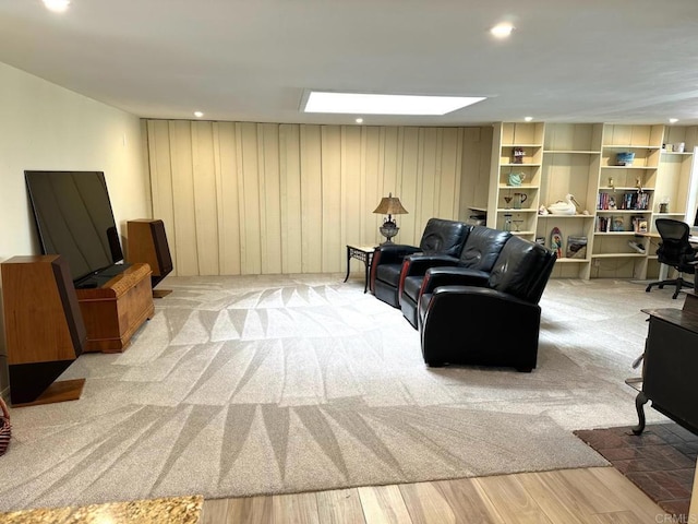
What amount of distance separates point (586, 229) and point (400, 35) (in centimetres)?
547

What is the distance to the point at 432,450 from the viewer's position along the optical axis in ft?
8.10

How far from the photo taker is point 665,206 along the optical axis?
22.2 ft

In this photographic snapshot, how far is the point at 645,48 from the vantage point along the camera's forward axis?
266 centimetres

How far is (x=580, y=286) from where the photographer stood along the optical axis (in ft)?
21.0

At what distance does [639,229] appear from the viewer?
677 centimetres

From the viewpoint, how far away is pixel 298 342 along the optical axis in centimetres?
405

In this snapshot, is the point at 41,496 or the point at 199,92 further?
the point at 199,92

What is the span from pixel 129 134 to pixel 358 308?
3625mm

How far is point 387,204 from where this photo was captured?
5.92 meters

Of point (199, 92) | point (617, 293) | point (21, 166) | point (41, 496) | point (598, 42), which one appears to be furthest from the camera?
point (617, 293)

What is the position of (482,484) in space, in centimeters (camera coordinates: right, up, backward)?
(66, -109, -222)

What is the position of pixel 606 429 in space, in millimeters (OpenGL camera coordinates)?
(1551, -1007, -2707)

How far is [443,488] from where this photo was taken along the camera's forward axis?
218 cm

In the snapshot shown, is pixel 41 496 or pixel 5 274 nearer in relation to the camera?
pixel 41 496

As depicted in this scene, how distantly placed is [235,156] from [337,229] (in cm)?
186

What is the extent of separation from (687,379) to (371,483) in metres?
1.66

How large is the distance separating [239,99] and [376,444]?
3.59 meters

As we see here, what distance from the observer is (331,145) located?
678cm

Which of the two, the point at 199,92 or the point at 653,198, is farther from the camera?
the point at 653,198

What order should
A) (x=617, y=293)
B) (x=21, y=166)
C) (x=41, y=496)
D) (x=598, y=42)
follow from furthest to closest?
1. (x=617, y=293)
2. (x=21, y=166)
3. (x=598, y=42)
4. (x=41, y=496)

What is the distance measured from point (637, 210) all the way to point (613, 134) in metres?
1.17

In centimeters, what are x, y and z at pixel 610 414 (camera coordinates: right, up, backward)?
(168, -98, -289)
